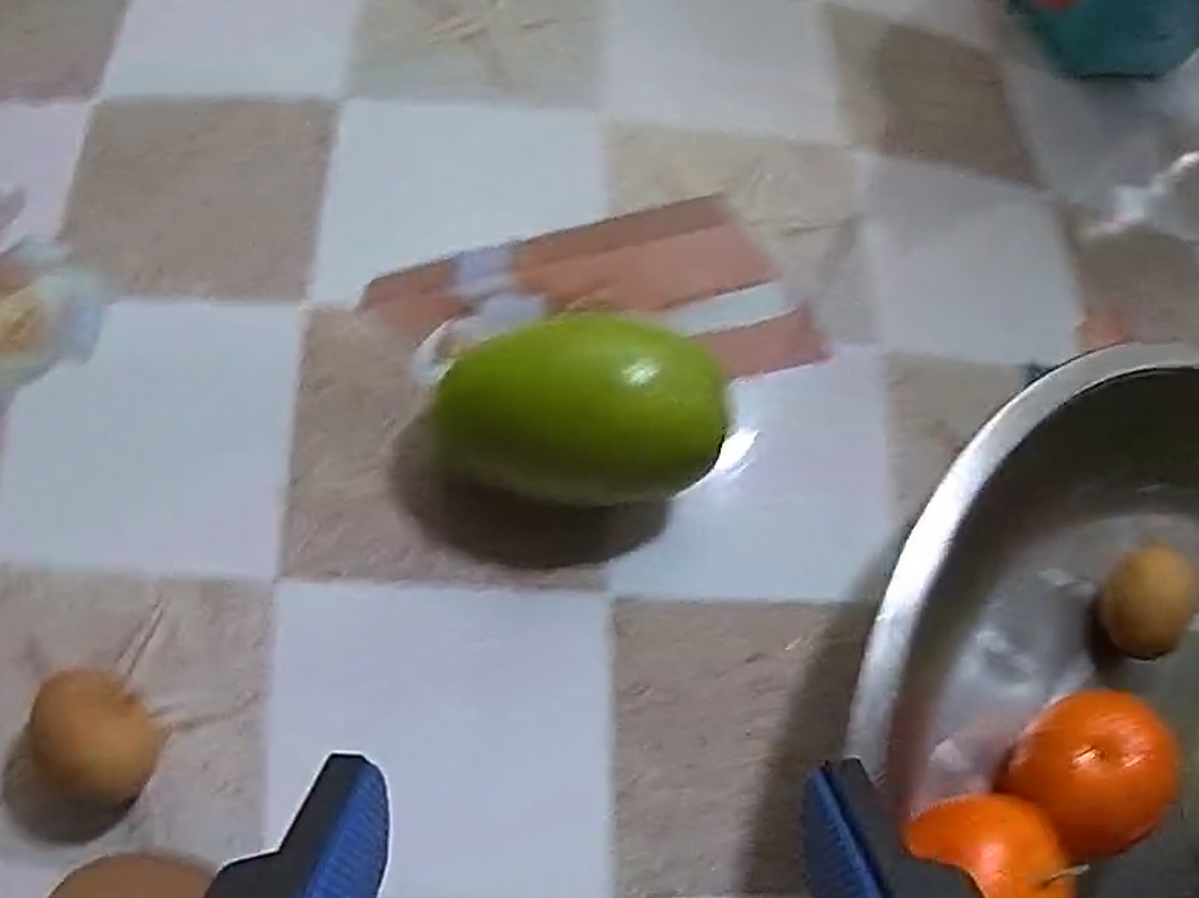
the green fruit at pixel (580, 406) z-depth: 16.7 cm
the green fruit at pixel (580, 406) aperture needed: 3.5 cm
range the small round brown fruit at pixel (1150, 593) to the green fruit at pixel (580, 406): 13.9 cm
